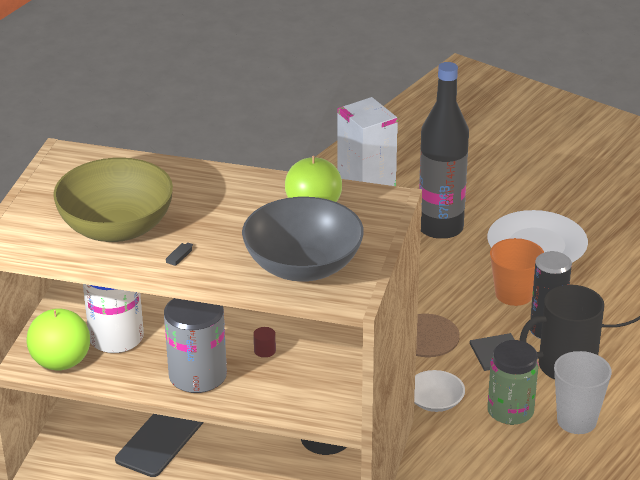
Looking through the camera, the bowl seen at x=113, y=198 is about 2.05 m away.
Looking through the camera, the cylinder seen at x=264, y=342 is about 2.09 m away.
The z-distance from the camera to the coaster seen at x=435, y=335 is 2.46 m.
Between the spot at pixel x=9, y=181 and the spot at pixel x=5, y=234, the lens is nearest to the spot at pixel x=5, y=234.
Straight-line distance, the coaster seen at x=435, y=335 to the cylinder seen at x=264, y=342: 0.44 m.
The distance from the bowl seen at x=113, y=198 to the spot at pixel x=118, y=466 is 0.40 m.
